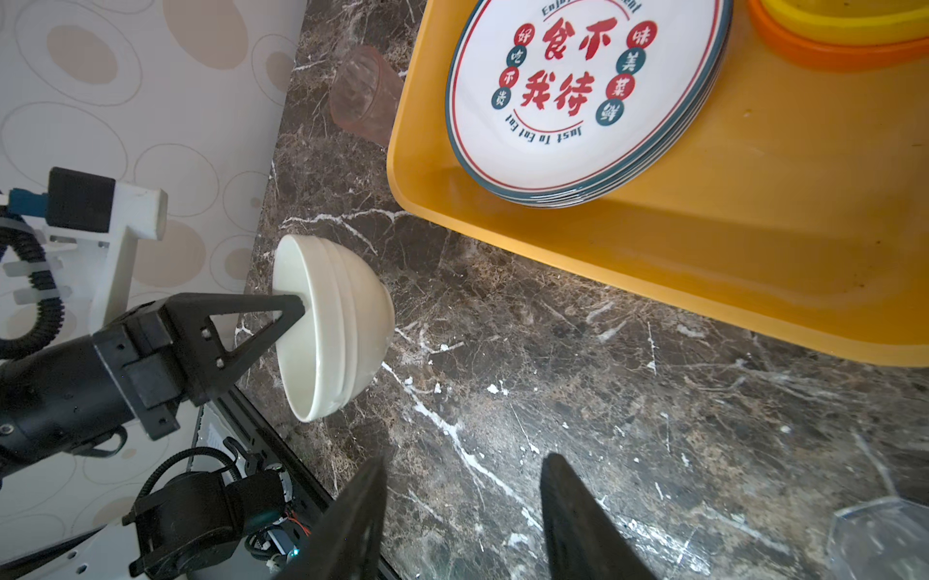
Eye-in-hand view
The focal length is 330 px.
To line the yellow bowl located at (849, 22) up with the gripper, the robot's other arm would have to move it in this image to the left.
Gripper direction (vertical, image) to get away from the orange bowl located at (814, 55): down.
Side of the gripper the orange bowl located at (814, 55) is on (as seen in the image): right
